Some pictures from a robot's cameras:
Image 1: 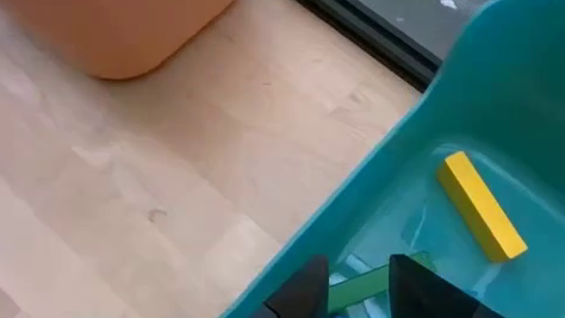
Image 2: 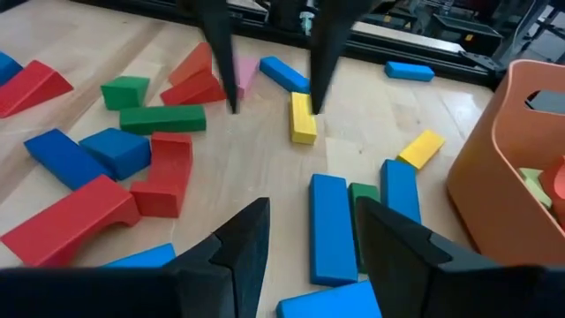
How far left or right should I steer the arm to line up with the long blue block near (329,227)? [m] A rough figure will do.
Right: 0.02 m.
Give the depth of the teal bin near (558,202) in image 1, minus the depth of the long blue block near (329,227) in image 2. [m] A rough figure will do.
0.05 m.
